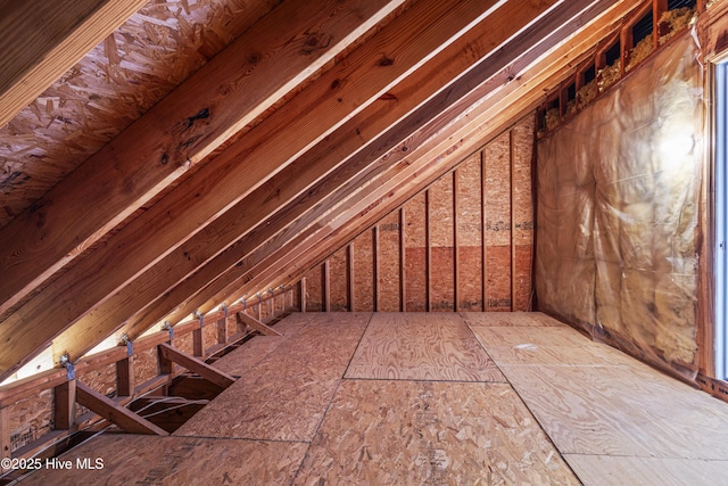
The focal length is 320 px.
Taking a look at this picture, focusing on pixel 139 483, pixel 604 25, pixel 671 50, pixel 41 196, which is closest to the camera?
pixel 41 196

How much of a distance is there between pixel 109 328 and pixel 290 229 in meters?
1.30

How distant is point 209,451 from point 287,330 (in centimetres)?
271

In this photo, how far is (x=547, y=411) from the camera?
2074mm

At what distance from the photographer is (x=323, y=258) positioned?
571 cm

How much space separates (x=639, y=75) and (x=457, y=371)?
3.09m

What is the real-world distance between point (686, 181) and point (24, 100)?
3.63 m

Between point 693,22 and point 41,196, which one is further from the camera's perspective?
point 693,22

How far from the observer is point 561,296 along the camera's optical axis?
4.45m

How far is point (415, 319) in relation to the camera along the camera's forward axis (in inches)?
196

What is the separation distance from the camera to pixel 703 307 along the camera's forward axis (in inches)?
89.4

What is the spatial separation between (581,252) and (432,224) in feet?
7.52

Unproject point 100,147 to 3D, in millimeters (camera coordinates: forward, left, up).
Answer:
(1043, 868, 315)

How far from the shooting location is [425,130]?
240cm

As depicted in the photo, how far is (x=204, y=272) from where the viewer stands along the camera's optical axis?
91.4 inches

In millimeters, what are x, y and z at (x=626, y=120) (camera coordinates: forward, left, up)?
(3037, -2518, 1180)

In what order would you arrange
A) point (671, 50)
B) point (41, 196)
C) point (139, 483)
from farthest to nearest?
1. point (671, 50)
2. point (139, 483)
3. point (41, 196)

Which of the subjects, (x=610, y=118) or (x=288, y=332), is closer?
(x=610, y=118)

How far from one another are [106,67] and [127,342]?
7.56 feet

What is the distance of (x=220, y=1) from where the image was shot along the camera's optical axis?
85 centimetres

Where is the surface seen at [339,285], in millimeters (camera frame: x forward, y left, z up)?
(5848, 452, -778)

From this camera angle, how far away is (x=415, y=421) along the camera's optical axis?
6.52ft

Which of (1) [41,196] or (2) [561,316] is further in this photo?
(2) [561,316]
